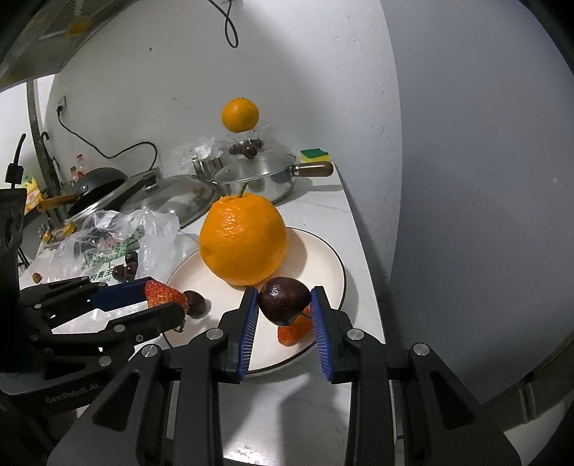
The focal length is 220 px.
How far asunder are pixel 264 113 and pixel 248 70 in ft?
0.491

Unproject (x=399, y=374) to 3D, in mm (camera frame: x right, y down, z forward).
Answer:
(42, 51, 61)

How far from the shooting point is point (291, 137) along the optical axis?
0.628 m

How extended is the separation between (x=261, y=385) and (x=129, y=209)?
466 mm

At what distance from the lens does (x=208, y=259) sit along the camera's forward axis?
0.675 feet

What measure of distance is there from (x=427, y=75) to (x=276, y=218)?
1.100 ft

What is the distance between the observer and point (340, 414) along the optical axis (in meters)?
0.115

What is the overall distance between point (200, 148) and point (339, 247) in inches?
18.97

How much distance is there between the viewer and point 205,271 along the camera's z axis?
255 mm

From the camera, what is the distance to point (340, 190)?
0.419m

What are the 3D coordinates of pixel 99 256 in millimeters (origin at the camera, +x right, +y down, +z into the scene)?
(-379, 44, 338)

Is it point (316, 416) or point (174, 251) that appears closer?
point (316, 416)

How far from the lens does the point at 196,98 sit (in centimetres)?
57.2

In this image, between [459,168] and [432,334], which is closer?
[459,168]

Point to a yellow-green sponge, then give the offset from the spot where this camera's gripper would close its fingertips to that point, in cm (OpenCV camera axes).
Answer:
(315,155), offset (8.6, -25.7, 44.8)

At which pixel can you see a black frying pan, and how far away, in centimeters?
(97, 186), 52.3 centimeters

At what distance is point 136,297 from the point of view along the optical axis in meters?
0.139

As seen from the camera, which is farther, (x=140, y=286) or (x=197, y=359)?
(x=140, y=286)

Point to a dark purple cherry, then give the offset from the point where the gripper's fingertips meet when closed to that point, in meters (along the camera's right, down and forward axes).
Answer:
(285, 301), offset (0.000, -0.002, -0.017)

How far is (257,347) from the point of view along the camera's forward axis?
16.8cm
